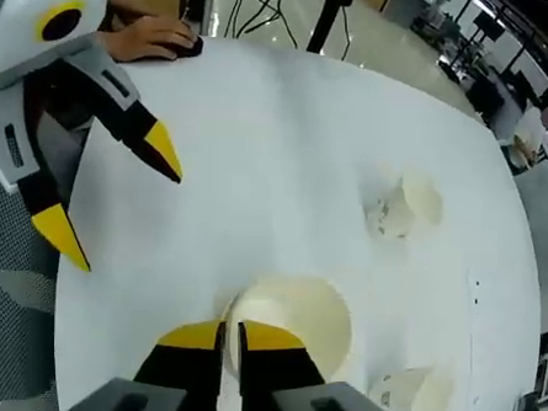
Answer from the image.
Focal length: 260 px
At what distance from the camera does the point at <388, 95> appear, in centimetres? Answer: The depth is 48.7 centimetres.
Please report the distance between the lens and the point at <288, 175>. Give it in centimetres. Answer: Depth: 31.1 centimetres.
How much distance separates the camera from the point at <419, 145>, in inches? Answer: It's 17.5 inches away.
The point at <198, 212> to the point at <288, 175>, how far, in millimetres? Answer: I'd say 117 millimetres.
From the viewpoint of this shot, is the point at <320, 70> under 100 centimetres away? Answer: Yes
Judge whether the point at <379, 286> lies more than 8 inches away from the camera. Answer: Yes
